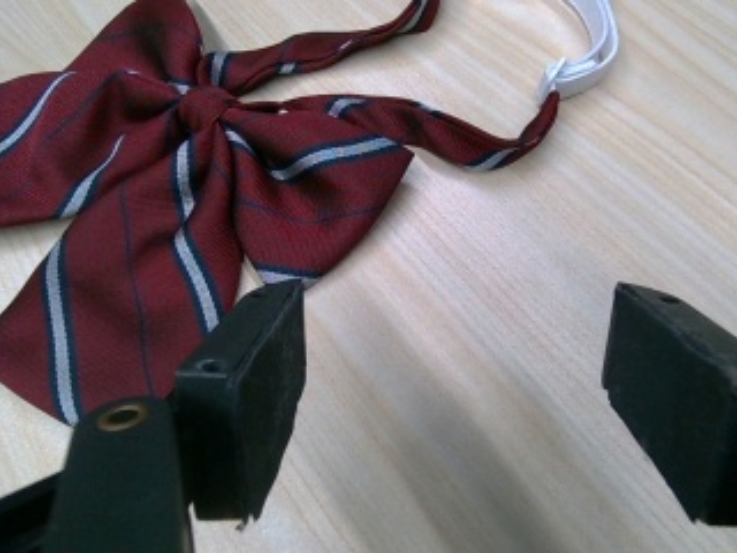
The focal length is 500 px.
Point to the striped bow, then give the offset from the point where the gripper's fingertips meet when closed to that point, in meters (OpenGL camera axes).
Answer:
(150,197), offset (-0.082, 0.030, -0.043)

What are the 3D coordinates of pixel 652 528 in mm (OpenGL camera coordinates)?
(68, -60, -113)

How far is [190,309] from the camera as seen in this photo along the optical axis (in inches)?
5.72

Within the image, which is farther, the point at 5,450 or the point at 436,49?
the point at 436,49

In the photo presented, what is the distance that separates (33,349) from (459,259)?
121 mm

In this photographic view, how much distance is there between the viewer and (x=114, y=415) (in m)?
0.065

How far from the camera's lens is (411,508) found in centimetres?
12.2

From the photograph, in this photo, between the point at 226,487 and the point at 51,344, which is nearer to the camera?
the point at 226,487

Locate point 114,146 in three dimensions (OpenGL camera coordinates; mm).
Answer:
(-80, 41, -164)

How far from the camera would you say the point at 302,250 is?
0.146 m

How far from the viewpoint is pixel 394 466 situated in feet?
0.413

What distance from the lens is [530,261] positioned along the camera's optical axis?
14.1 centimetres

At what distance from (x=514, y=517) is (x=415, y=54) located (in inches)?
5.88

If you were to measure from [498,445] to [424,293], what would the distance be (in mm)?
45

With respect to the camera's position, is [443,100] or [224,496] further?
[443,100]

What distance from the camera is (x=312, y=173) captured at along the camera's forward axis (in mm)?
147

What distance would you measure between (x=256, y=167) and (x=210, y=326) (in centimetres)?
4.8

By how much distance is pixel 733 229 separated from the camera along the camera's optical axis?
138mm
